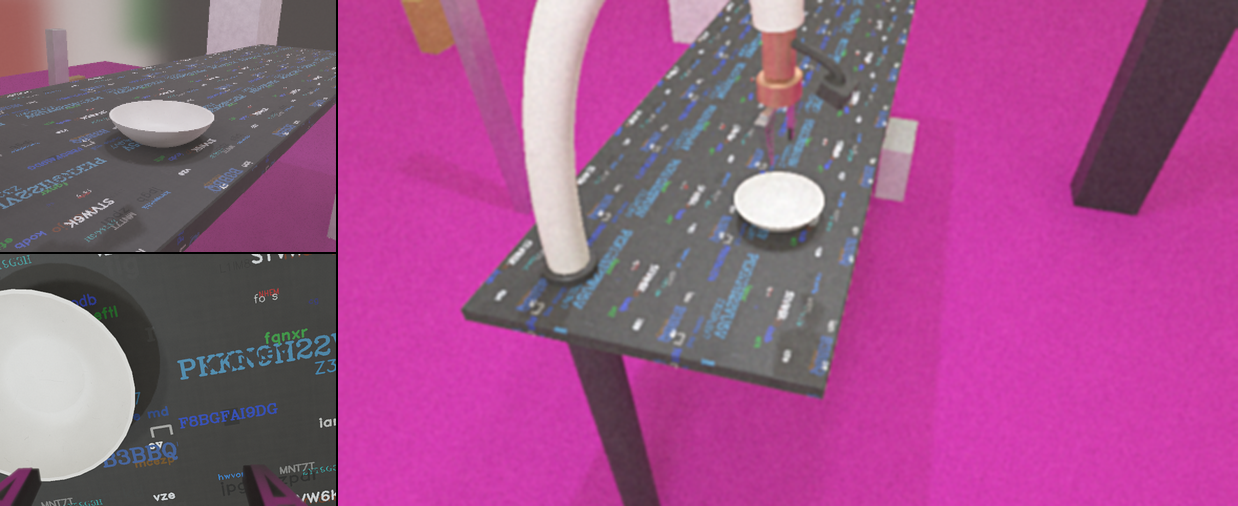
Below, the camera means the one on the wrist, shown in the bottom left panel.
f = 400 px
1. How far should I advance the hand so its fingertips are level with the bowl? A rough figure will do.
8 in
2. Horizontal alignment with the bowl requires moving which way, left or right?
left
